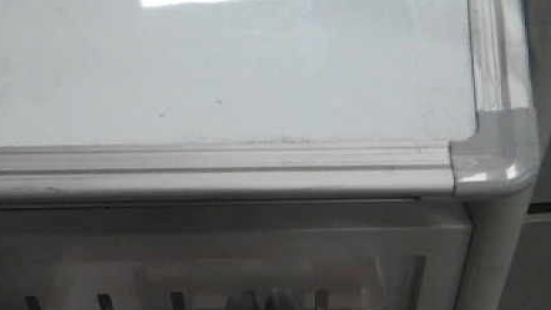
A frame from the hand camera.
Question: For my lab report, what is the width of the grey corner cap seen at <495, 162>? Report lengths in millimeters.
Answer: 31 mm.

Question: Guess how far the grey corner cap seen at <495, 162> is from the lens. Report lengths in millimeters.
Answer: 224 mm.

